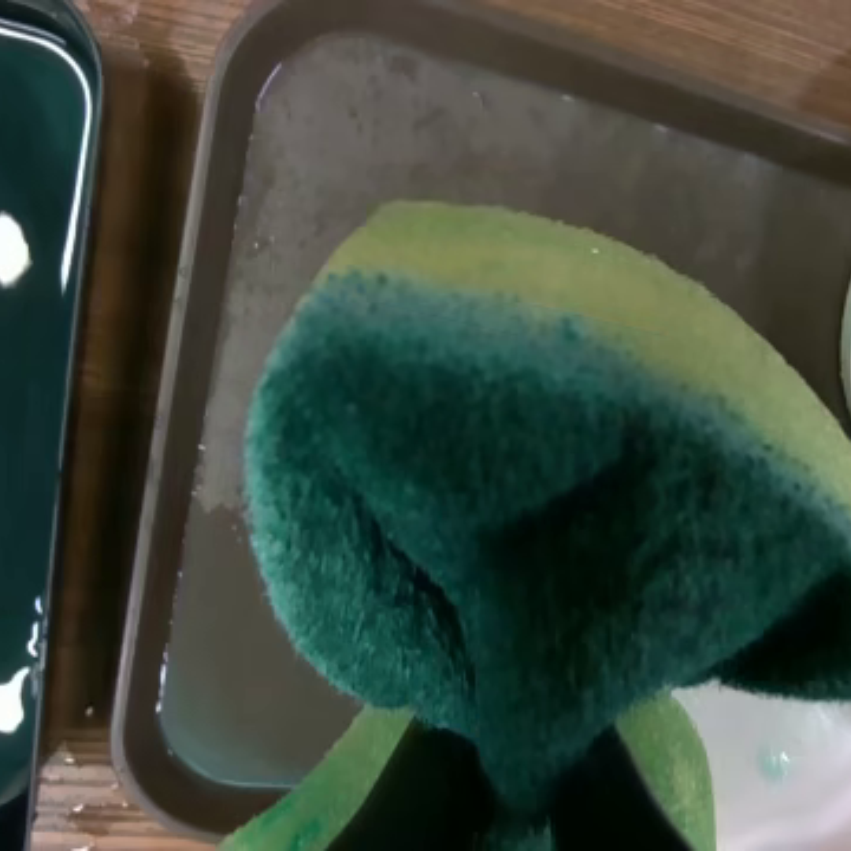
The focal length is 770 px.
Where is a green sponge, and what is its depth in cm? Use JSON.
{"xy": [577, 521], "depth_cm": 7.1}
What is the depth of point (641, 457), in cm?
6.8
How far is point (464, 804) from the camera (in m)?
0.06
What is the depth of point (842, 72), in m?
0.29
